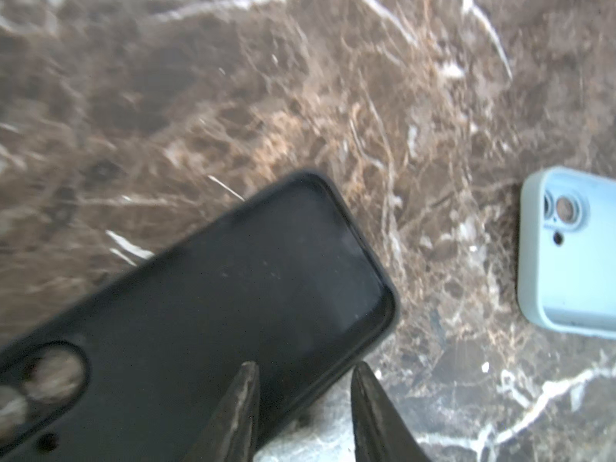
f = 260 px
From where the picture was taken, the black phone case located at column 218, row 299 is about 3.9 inches away.
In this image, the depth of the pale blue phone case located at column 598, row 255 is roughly 5.5 inches.
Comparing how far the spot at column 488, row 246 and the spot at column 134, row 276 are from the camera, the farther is the spot at column 488, row 246.
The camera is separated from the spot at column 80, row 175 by 3.8 inches.
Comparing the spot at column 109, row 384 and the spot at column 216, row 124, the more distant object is the spot at column 216, row 124.
